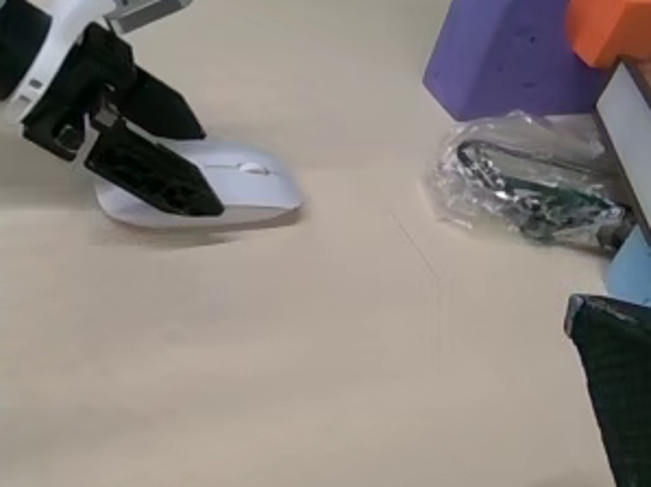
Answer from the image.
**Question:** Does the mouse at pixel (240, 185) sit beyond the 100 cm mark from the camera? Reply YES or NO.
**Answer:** NO

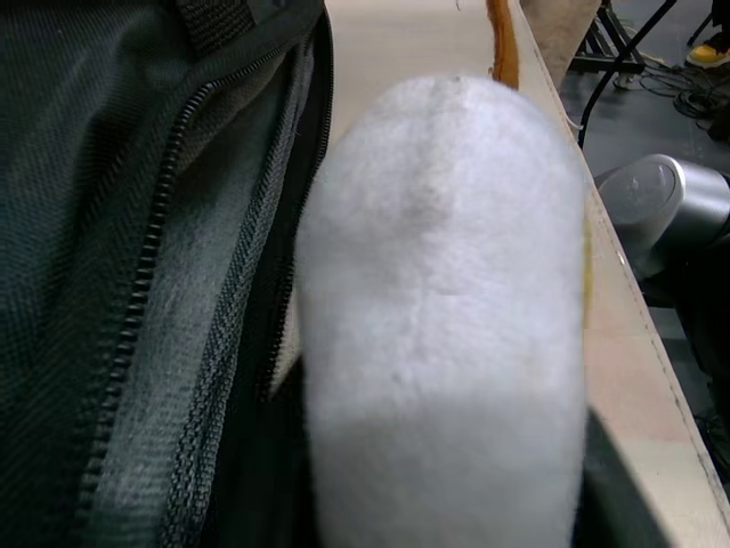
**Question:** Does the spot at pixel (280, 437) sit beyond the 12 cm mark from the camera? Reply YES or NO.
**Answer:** NO

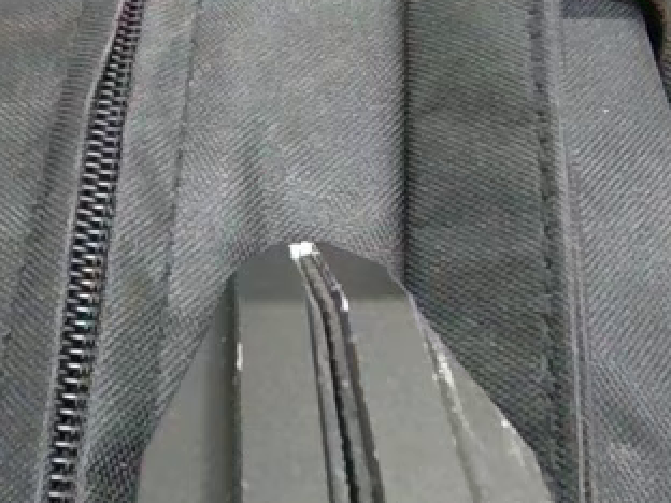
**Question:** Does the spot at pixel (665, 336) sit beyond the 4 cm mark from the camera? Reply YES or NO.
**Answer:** YES

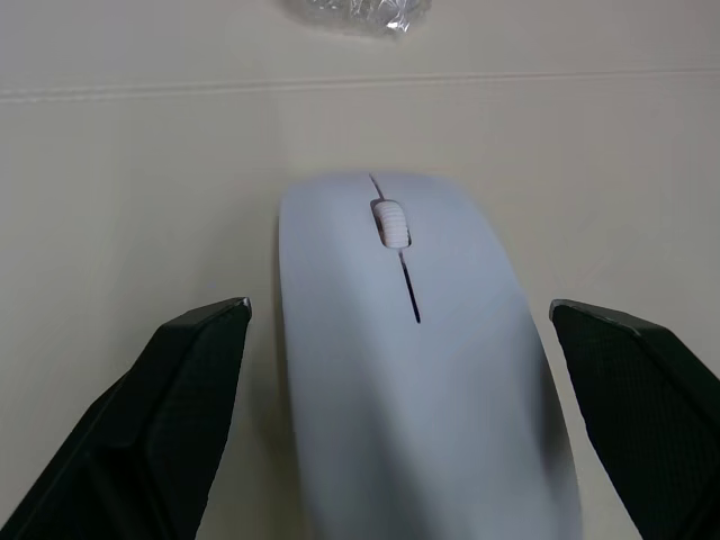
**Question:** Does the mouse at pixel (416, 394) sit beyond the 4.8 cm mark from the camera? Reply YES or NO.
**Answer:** YES

